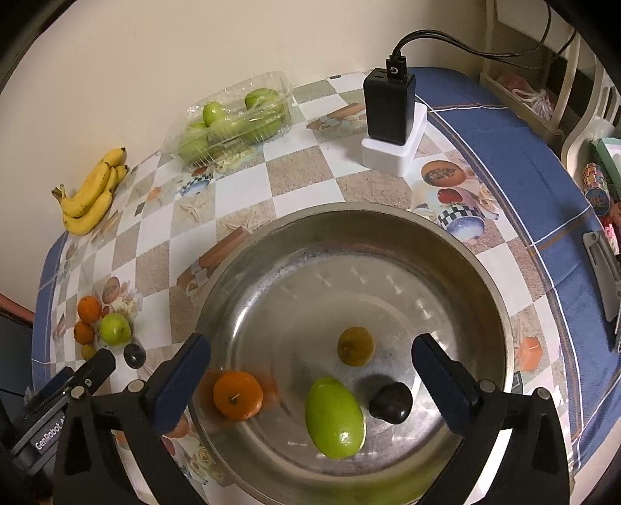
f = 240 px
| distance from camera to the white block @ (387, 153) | 7.8 in |
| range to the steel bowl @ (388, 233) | 6.8 in |
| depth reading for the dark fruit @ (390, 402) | 4.9 in |
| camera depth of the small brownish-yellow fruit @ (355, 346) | 5.7 in |
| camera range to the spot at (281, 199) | 9.2 in |
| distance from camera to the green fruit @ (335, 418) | 4.7 in |
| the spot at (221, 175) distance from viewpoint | 10.6 in |
